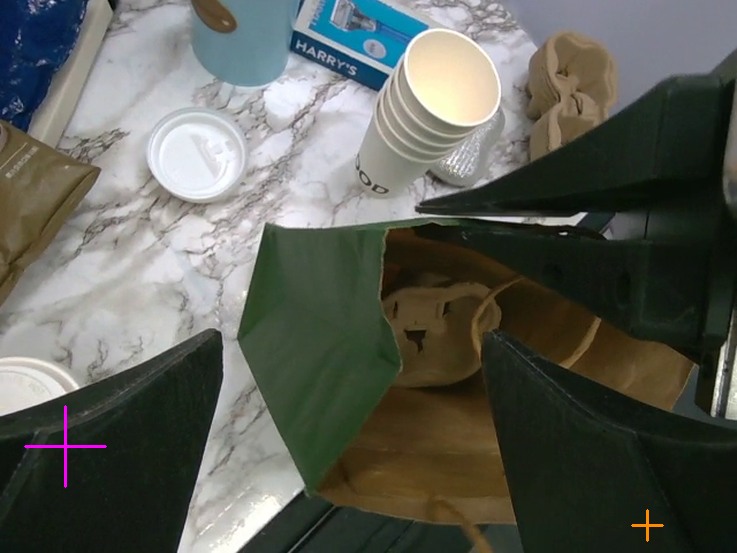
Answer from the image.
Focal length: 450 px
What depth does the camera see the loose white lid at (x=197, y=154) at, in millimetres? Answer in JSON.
{"result_mm": 439}
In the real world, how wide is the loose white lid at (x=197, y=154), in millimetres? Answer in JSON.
{"result_mm": 93}
